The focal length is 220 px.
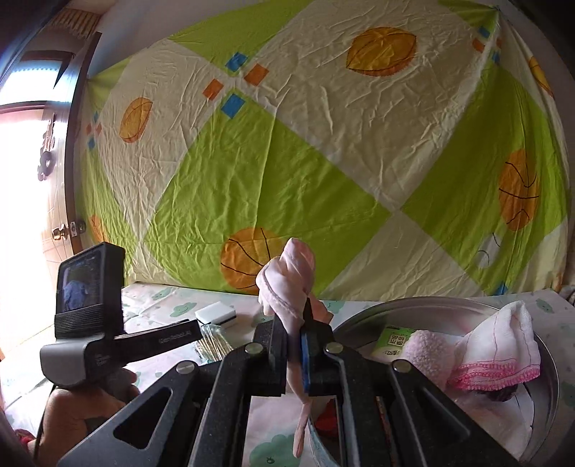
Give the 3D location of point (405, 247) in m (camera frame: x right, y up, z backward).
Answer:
(0.201, 0.000, -0.349)

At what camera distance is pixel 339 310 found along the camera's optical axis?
37.4cm

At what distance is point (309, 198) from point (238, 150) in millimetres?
148

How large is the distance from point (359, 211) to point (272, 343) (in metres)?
0.29

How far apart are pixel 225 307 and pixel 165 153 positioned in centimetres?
33.9

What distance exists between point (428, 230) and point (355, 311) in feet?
0.64

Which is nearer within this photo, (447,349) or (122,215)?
(447,349)

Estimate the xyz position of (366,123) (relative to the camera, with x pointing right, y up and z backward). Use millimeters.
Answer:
(117, 191, -287)

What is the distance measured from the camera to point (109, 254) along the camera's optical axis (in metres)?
0.13

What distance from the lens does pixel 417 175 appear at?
293mm

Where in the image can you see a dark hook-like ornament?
[46, 157]

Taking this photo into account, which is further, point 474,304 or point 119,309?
point 474,304

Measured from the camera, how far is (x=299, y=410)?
18.3 cm

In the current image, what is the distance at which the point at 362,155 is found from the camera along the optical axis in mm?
304

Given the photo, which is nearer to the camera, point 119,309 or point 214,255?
point 119,309

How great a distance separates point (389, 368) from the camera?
63 millimetres

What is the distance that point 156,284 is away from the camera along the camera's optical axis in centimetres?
53.3

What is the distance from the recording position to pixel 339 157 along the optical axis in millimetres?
312
